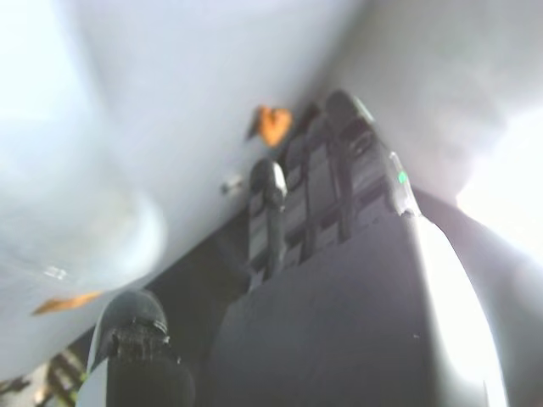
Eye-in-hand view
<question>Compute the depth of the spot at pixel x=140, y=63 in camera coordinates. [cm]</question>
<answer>Depth: 14.5 centimeters.</answer>
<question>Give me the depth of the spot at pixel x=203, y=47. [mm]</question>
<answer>The spot at pixel x=203, y=47 sits about 168 millimeters away.</answer>
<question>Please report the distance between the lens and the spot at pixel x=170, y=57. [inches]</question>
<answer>Roughly 6.2 inches from the viewpoint.</answer>
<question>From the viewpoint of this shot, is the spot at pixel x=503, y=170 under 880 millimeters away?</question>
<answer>Yes</answer>
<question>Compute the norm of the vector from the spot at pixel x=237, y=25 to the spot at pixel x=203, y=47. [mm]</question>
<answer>They're about 27 millimeters apart.</answer>
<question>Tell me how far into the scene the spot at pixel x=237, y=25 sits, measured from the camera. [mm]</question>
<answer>The spot at pixel x=237, y=25 sits about 174 millimeters away.</answer>
